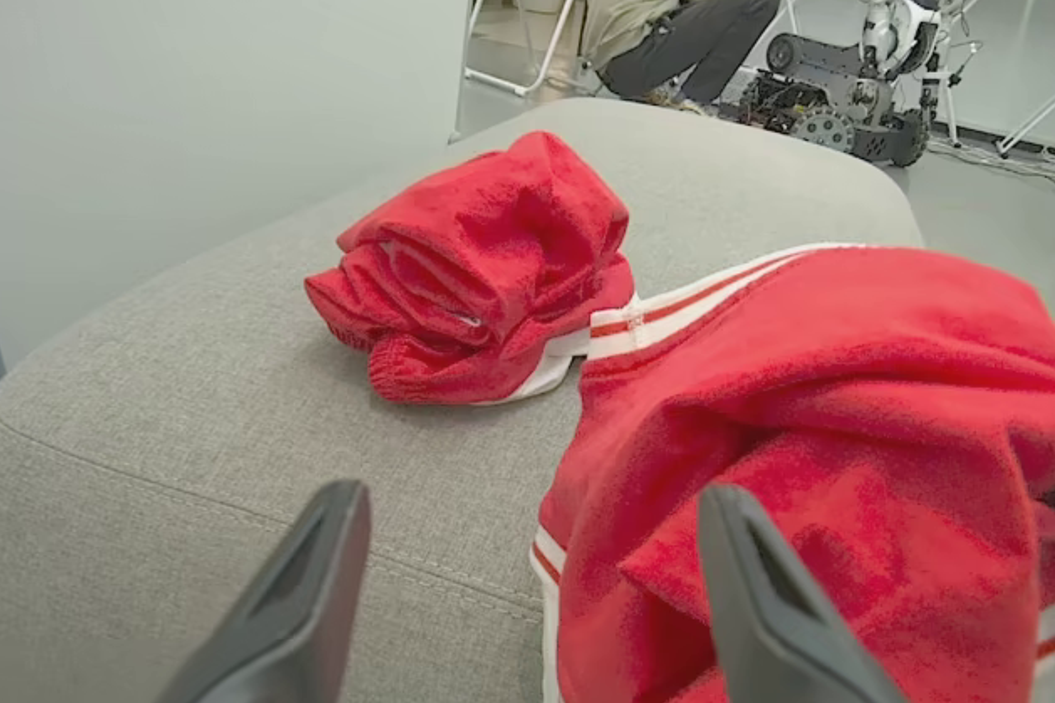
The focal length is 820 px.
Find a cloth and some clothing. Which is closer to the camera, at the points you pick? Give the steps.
Cloth: at (482, 267), depth ≈ 33.4 cm
Clothing: at (698, 41), depth ≈ 259.2 cm
Comparison: 33.4 < 259.2
Answer: cloth
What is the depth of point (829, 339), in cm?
15.4
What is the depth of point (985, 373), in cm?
14.8
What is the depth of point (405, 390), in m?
0.366
